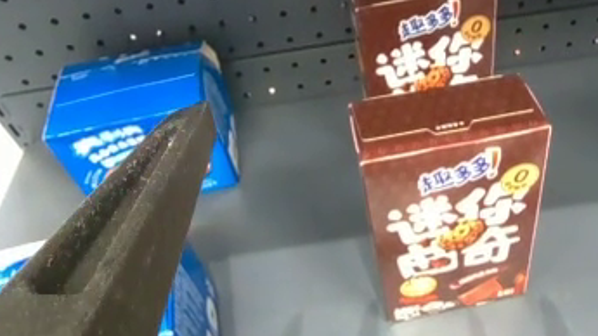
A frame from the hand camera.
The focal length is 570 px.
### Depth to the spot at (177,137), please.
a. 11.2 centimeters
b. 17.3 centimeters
a

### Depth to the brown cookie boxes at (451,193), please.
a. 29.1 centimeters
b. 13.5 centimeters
a

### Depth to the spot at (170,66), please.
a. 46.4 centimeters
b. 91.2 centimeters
a

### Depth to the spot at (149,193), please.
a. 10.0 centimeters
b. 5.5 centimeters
a

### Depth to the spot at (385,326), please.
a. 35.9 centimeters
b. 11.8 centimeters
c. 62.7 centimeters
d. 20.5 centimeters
a

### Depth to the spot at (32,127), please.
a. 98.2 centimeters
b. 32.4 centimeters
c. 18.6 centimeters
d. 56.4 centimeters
d

